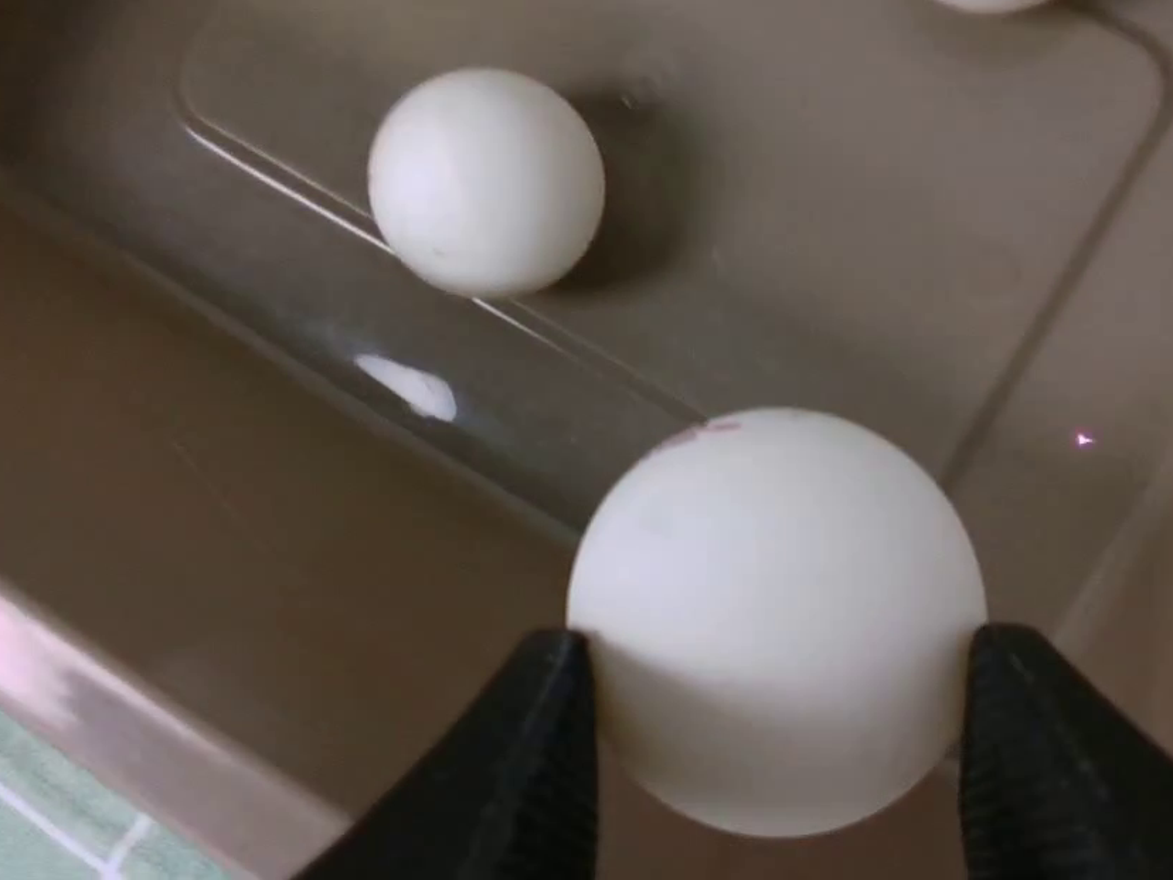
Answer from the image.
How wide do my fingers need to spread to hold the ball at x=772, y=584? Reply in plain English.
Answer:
The width across the ball at x=772, y=584 works out to 35 mm.
